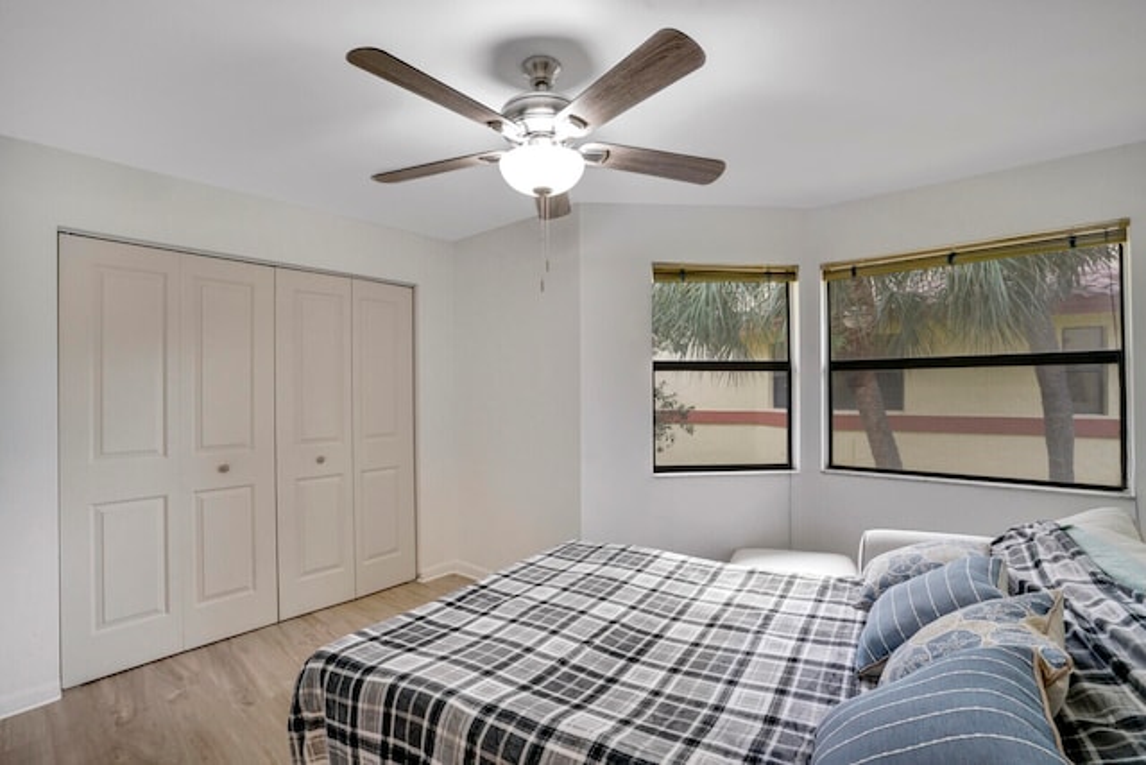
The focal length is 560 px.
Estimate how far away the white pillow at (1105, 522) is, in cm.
196.7
